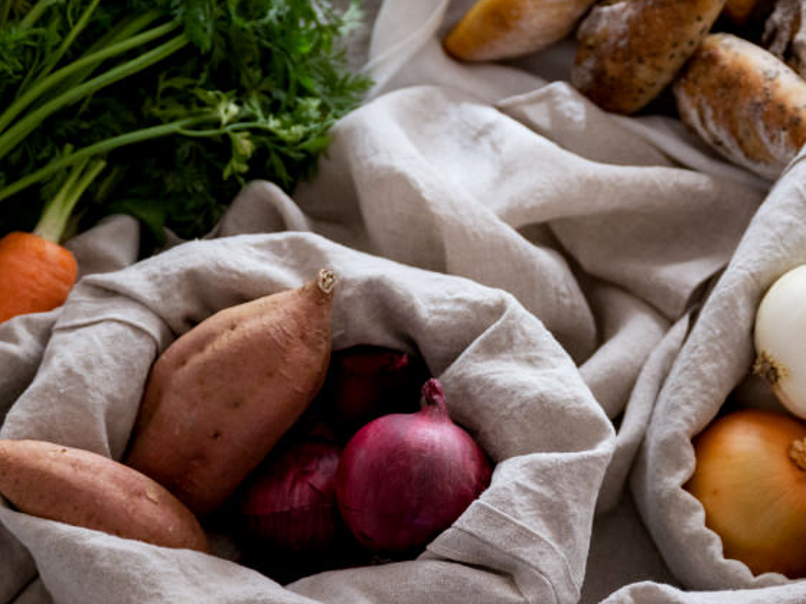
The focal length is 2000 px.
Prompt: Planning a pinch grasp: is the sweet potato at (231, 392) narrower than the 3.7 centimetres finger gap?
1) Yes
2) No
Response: 2

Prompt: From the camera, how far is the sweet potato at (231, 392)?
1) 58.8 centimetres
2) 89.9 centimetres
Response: 2

